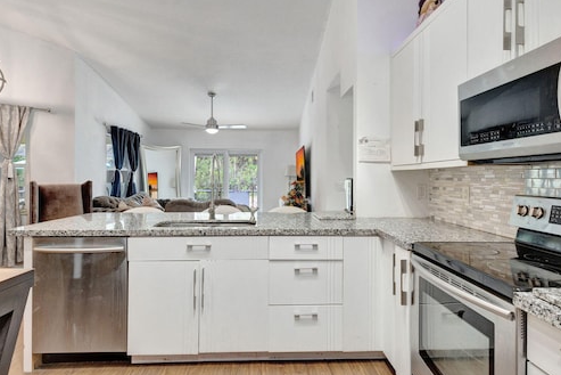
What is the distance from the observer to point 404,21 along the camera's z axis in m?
2.59

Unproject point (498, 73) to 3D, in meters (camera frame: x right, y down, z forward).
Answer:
(0.84, -0.44, 1.39)

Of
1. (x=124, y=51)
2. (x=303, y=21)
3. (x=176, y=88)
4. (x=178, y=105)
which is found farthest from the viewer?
(x=178, y=105)

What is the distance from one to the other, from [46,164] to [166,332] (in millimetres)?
4006

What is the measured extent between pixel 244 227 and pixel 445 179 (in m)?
1.37

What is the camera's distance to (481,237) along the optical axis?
1782 mm

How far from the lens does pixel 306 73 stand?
542 centimetres

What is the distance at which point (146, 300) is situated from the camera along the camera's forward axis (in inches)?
83.7

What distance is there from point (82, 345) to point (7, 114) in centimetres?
408

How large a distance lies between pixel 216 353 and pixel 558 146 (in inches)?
77.9

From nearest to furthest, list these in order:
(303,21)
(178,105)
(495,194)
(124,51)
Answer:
(495,194) < (303,21) < (124,51) < (178,105)

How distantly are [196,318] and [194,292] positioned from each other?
153 mm

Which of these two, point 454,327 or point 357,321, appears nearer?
point 454,327

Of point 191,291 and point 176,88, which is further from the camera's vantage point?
point 176,88

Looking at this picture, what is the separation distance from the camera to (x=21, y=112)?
4.87 m

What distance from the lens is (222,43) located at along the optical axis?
14.4 ft

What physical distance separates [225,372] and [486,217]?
1.69 metres

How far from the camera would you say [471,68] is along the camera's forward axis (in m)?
1.63

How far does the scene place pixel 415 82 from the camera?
2.18m

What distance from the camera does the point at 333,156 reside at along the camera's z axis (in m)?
3.61

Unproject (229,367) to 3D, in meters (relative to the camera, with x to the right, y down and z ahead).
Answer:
(-0.30, 1.05, 2.19)

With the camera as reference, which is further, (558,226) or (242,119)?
(242,119)

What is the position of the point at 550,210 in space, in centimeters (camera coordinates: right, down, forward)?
(100, 8, 135)
